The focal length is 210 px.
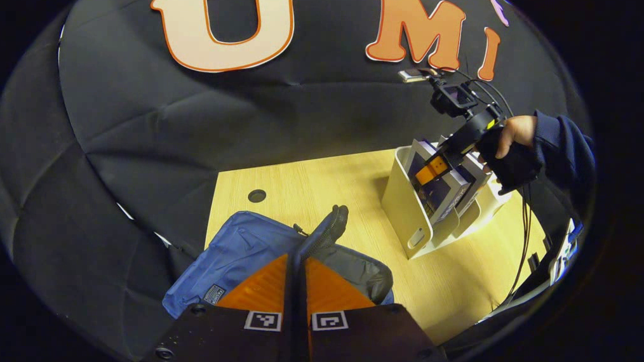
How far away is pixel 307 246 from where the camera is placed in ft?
0.481

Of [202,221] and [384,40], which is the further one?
[202,221]

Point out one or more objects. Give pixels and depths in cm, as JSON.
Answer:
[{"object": "blue schoolbag", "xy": [239, 251], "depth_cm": 35.0}]

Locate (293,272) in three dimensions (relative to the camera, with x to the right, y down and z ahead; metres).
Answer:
(-0.016, 0.066, 0.117)

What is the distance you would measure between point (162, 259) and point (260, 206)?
1.697 feet

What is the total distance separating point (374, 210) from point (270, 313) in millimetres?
541

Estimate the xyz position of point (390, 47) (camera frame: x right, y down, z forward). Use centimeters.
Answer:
(19.4, -37.6, 39.2)

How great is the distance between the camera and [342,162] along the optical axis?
28.60 inches

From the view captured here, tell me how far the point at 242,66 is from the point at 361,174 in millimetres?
517

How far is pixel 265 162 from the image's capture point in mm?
684

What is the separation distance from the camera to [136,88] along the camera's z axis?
28.6 cm

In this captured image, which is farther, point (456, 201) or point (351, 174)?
point (351, 174)

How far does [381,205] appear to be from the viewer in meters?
0.593

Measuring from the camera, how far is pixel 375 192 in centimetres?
62.8

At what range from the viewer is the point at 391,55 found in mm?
413

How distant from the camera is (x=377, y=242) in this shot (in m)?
0.495

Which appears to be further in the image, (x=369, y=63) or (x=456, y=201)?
(x=369, y=63)

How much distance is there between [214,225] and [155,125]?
37.4 centimetres
